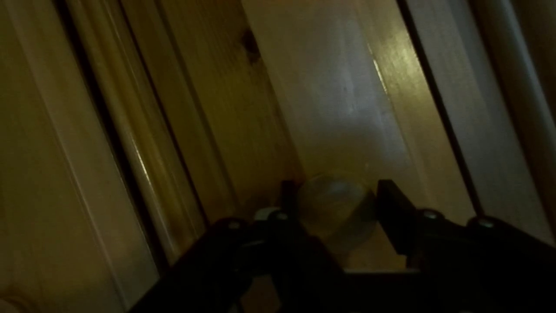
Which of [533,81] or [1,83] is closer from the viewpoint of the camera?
[533,81]

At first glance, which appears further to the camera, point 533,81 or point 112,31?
point 112,31

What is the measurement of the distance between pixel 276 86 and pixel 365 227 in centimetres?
9.3

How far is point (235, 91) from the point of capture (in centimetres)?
18.5

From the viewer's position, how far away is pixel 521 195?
17.7 centimetres

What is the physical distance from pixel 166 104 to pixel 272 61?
0.222ft

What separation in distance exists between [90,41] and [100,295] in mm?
150

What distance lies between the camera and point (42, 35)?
0.19m

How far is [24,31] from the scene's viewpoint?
0.617 feet

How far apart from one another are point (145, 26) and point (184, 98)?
0.05 metres

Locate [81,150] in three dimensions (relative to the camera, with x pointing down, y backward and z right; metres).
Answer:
(-0.005, -0.188, -0.117)

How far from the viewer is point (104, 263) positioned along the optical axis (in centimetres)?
18.9

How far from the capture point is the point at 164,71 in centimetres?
18.9

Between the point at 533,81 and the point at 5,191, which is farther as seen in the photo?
the point at 5,191

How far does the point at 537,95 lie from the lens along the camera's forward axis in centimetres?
16.4

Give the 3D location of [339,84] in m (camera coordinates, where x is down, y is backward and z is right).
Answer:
(-0.042, -0.180, 0.034)

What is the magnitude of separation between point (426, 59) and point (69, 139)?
8.32 inches

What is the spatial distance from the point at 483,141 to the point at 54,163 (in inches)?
9.76

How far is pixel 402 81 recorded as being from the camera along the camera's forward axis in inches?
7.05

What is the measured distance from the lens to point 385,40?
17.9 cm

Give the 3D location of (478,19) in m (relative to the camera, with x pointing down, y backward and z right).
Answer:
(-0.076, -0.175, 0.109)
